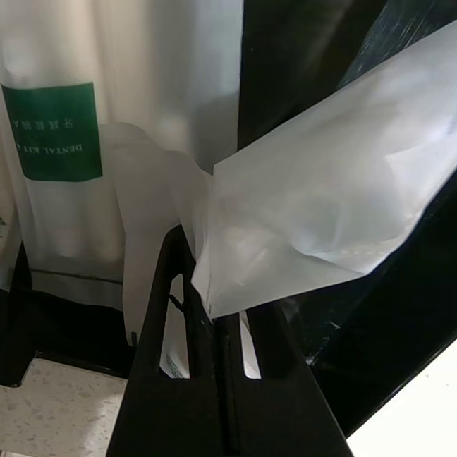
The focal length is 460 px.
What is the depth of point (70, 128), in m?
0.137
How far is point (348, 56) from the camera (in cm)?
12.9
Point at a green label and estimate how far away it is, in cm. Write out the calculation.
Pixel: (52, 117)
Endpoints: (48, 87), (56, 180)
Apparent size = sqrt((56 - 48)^2 + (180 - 87)^2) = 93 px
True size: about 2.9 cm
Distance from the camera = focal length * true size / apparent size = 460 * 2.9 / 93 = 14.3 cm
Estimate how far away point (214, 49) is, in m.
0.129
